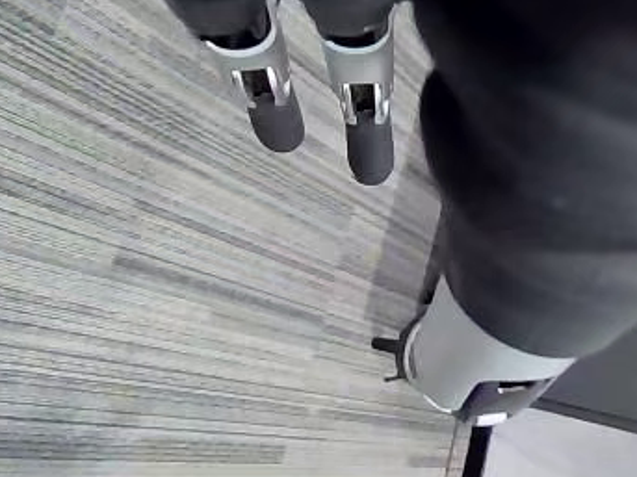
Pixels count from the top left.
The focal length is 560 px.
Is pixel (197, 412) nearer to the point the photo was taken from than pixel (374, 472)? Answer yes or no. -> Yes
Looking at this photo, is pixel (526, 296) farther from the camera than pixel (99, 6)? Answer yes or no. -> No
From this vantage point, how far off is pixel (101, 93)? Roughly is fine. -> 26 inches
